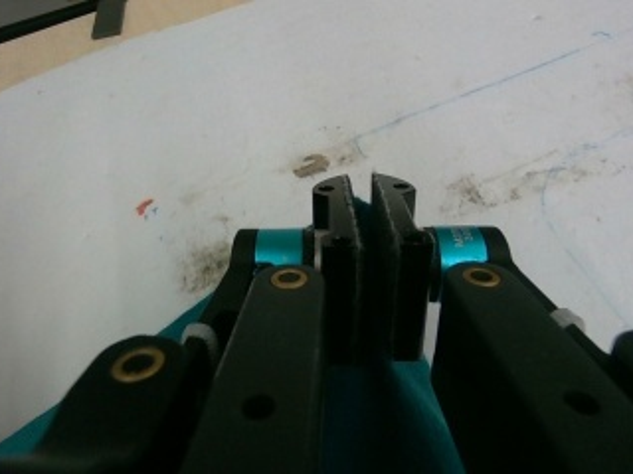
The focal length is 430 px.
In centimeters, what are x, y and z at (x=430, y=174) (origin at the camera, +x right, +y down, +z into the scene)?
(5.0, -2.7, 18.8)

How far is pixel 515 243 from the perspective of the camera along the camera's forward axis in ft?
0.55

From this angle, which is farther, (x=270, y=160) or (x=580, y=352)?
(x=270, y=160)

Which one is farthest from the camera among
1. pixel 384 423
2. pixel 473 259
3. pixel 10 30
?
pixel 10 30

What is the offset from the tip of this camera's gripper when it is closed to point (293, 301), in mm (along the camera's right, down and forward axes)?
(-15, 4, -42)

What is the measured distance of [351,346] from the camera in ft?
0.29

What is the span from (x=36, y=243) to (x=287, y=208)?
118 millimetres

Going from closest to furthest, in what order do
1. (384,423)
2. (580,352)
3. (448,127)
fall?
(580,352)
(384,423)
(448,127)

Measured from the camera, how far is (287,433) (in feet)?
0.15

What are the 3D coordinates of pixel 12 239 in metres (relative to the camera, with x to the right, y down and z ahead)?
(-0.142, 0.001, 0.203)

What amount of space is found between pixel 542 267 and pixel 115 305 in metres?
0.17

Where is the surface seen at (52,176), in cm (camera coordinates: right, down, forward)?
(-13.3, -3.1, 21.9)

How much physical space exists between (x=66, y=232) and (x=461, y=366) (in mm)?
192

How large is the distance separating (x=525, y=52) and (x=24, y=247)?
0.861ft

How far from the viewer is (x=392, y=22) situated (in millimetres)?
243

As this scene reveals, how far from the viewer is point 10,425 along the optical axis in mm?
160

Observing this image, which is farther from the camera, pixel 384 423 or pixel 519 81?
pixel 519 81

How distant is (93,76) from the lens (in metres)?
0.26

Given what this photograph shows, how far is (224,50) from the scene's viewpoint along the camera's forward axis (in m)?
0.25

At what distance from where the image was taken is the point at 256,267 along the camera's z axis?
93 mm

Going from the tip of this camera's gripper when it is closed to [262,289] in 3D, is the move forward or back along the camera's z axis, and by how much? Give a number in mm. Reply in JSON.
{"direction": "back", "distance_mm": 38}

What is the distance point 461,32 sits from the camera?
232 millimetres

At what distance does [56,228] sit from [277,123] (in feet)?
0.38

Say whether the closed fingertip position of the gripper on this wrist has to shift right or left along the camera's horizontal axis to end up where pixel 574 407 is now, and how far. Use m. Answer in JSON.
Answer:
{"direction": "right", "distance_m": 0.020}

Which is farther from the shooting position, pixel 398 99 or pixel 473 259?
pixel 398 99

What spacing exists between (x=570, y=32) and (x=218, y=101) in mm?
189

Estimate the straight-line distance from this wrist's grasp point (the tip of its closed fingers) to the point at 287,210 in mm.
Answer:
83
